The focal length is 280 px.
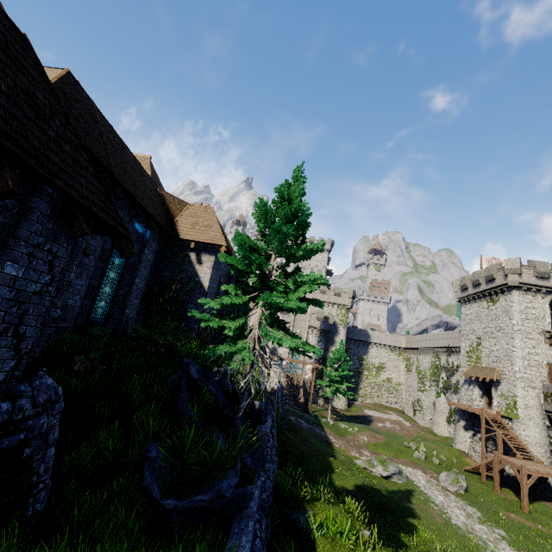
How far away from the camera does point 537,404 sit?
2736cm

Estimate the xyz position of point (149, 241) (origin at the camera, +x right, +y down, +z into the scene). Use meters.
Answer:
(-6.26, -1.73, 13.68)

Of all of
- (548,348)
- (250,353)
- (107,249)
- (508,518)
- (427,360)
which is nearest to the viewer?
(250,353)

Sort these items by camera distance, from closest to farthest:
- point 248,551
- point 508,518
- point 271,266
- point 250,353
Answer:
point 248,551 → point 250,353 → point 271,266 → point 508,518

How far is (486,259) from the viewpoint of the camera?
40406mm

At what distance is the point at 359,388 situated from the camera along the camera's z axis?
6056 centimetres

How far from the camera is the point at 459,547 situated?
1586 cm

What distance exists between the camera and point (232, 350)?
334 inches

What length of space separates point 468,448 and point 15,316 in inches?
1792

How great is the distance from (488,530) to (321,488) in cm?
1604

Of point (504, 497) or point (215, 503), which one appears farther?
point (504, 497)

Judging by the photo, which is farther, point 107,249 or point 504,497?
point 504,497

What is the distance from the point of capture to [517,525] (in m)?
19.5

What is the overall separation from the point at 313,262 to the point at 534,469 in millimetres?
54224

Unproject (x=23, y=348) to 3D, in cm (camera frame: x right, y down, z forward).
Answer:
(-432, 125, 473)

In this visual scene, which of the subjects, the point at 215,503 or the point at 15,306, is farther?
the point at 215,503

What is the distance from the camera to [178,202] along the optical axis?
17500mm

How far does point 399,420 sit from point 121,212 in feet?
180

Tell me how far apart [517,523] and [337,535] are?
70.0ft

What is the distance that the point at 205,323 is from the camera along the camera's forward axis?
34.1 ft

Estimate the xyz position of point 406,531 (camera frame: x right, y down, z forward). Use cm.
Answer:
(777, 1520, 1641)

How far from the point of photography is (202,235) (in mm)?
15641

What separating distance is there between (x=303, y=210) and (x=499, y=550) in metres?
23.1
